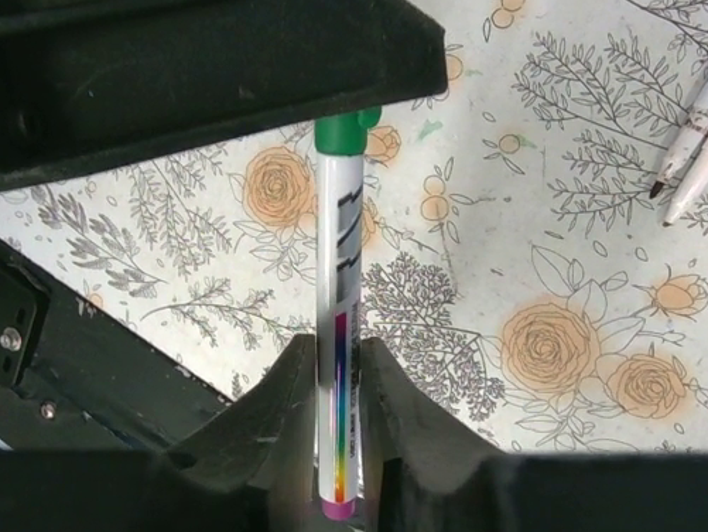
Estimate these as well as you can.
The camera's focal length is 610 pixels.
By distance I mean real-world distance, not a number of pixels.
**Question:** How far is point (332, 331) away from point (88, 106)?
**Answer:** 6.9 cm

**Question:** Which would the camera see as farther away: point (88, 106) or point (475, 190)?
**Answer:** point (475, 190)

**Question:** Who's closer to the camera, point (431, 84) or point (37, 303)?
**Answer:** point (431, 84)

